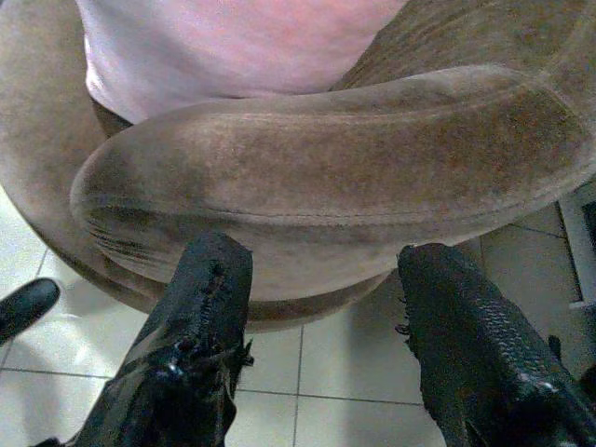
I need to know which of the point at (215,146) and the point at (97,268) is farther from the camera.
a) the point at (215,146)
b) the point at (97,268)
b)

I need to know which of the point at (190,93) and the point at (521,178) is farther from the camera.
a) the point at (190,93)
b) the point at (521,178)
a)

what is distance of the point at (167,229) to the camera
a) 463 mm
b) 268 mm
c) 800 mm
b)

